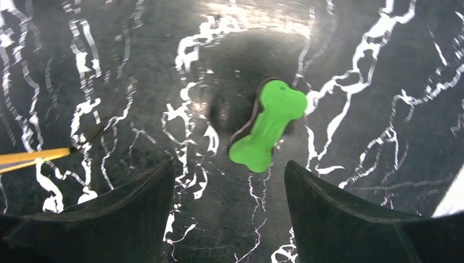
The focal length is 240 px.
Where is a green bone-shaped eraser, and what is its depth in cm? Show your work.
Location: (268, 125)
Endpoints: (246, 166), (289, 86)
Span in pixels = √((289 - 246)² + (166 - 86)²) = 91 px
Actual span ≈ 7.1 cm
Distance = focal length · actual span / span in pixels = 240 · 7.1 / 91 = 18.7 cm
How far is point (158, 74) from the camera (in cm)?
19.6
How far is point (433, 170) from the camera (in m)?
0.205
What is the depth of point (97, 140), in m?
0.223
